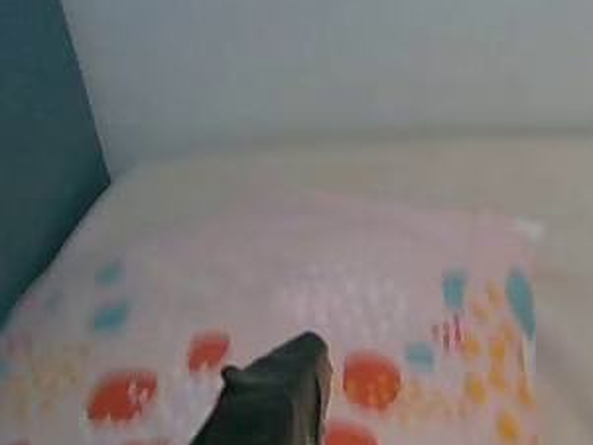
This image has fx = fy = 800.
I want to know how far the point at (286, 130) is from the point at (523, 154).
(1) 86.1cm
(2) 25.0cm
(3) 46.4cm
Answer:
(2) 25.0cm
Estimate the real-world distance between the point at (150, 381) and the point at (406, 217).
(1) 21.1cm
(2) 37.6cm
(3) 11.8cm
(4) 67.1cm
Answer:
(1) 21.1cm
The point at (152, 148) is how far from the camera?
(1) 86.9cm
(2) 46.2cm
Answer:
(1) 86.9cm
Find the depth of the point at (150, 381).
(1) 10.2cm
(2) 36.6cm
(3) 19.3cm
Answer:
(2) 36.6cm
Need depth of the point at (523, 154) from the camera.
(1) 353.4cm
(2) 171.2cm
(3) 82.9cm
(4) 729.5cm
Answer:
(3) 82.9cm
